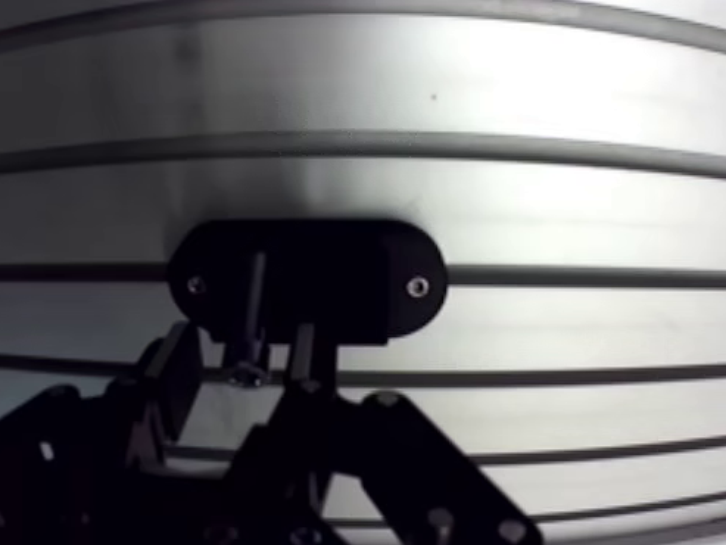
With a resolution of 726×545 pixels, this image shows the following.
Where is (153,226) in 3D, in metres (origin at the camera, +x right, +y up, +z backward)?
(-0.080, 0.018, -0.205)

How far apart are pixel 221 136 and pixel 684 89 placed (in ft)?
0.56

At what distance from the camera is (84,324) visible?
0.23 meters

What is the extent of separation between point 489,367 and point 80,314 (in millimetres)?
179

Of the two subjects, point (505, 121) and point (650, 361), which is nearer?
point (505, 121)

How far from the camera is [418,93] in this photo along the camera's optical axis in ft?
0.60

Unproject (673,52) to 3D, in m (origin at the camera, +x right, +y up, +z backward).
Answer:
(0.113, 0.080, -0.171)

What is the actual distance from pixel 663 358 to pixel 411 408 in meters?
0.17

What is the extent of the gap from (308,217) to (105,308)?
0.324 feet

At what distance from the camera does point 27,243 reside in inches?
8.22

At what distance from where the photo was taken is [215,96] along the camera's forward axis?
18.3 cm

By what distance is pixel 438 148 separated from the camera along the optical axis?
196mm

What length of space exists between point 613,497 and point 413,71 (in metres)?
0.25

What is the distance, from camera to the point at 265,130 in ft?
0.62

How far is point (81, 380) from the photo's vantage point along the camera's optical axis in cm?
24.2

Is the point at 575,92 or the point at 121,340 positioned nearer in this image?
the point at 575,92

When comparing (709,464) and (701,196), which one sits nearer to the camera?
(701,196)

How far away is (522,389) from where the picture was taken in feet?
0.78

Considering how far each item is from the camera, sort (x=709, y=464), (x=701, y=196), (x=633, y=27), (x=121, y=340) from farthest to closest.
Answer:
(x=709, y=464), (x=121, y=340), (x=701, y=196), (x=633, y=27)

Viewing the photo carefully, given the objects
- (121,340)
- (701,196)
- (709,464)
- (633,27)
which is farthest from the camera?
(709,464)

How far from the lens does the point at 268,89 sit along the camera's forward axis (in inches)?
7.17

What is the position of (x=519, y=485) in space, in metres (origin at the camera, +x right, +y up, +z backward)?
(0.081, -0.109, -0.268)

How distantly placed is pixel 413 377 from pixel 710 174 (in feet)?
0.50
